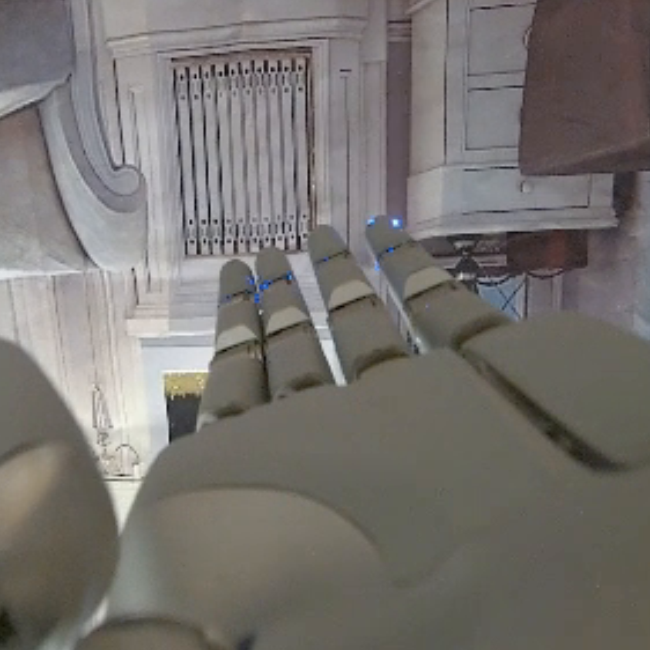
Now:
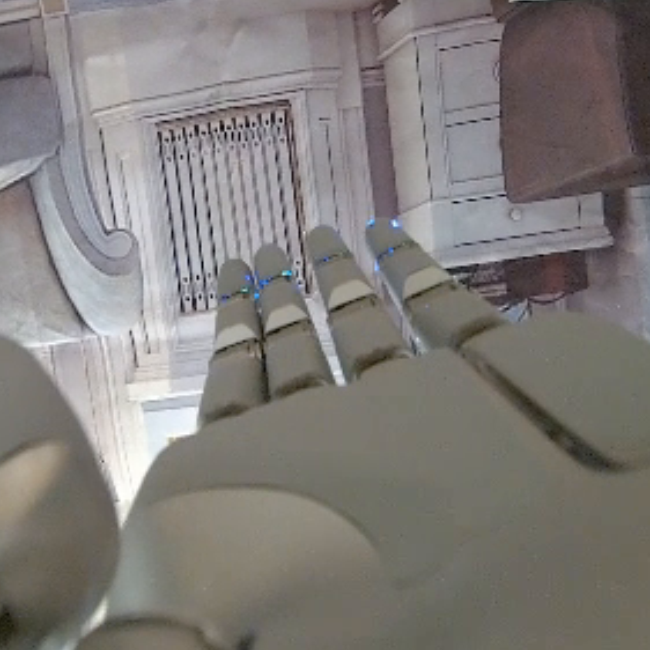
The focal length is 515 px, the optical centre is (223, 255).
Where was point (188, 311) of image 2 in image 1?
[192, 254]
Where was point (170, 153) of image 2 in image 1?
[183, 92]
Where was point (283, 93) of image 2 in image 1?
[305, 40]
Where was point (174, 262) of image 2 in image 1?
[181, 204]
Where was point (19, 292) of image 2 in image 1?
[24, 220]
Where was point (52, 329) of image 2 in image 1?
[55, 259]
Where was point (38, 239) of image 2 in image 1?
[45, 168]
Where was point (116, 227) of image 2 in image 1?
[125, 163]
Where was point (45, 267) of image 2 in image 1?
[51, 197]
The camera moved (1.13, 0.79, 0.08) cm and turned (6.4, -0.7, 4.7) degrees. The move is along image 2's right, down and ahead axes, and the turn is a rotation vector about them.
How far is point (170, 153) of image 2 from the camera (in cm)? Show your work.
In image 1: (183, 92)
Lens distortion: small, but non-square pixels can throw off triangulation
Estimated depth: about 52.2 cm
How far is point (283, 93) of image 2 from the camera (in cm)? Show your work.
In image 1: (305, 40)
Lens distortion: small, but non-square pixels can throw off triangulation
Estimated depth: about 51.0 cm
